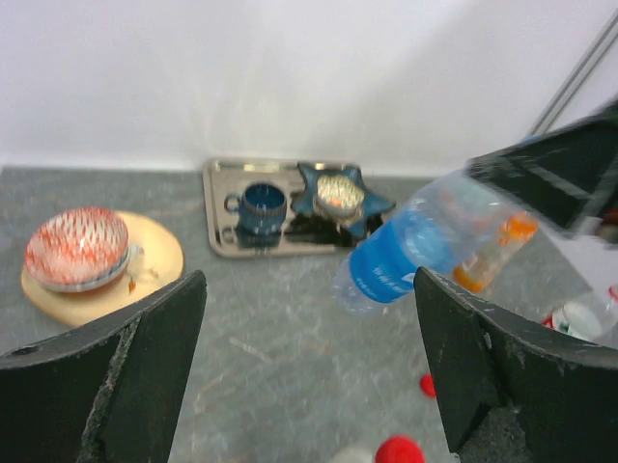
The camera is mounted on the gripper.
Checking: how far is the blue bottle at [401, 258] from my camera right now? 287 millimetres.
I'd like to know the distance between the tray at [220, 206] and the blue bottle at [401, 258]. 471 millimetres.
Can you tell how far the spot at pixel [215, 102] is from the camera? 689 millimetres.
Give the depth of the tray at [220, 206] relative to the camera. 688 millimetres.
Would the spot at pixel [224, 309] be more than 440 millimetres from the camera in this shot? Yes.
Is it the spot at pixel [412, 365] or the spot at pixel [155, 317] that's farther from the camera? The spot at pixel [412, 365].
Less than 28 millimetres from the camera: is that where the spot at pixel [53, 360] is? No.
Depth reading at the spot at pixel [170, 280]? 548 millimetres.
